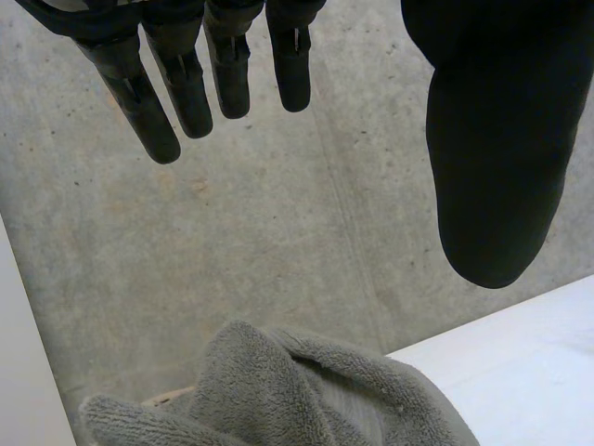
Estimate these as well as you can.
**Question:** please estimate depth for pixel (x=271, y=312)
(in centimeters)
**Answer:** About 67.1 cm from the camera.

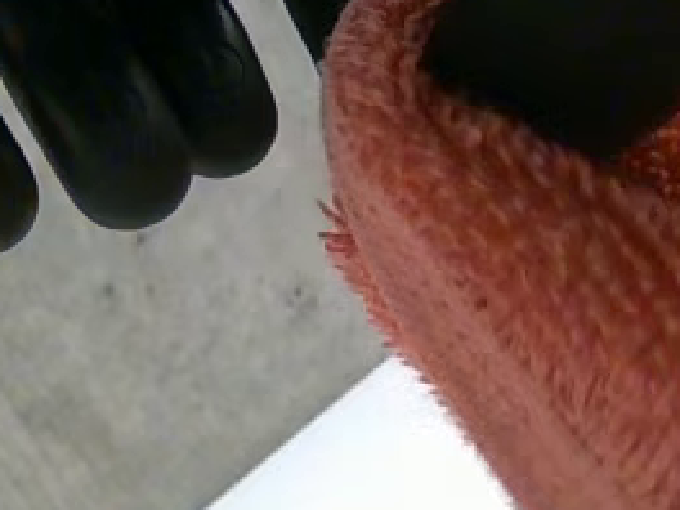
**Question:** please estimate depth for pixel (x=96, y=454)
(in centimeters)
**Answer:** About 61.5 cm from the camera.

